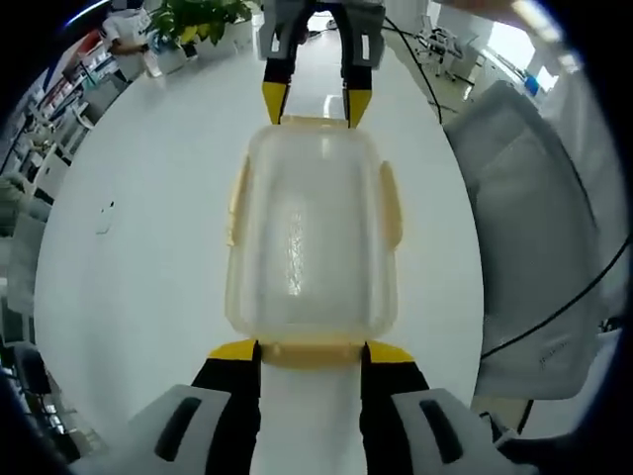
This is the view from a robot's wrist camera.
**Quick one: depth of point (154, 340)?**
Looks like 7.2 inches.

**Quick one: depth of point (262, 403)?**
Looks like 6.6 inches.

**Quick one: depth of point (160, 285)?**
Looks like 8.1 inches.

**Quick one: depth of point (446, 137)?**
Looks like 11.2 inches.

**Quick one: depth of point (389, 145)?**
Looks like 10.5 inches.

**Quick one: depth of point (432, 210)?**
Looks like 9.2 inches.

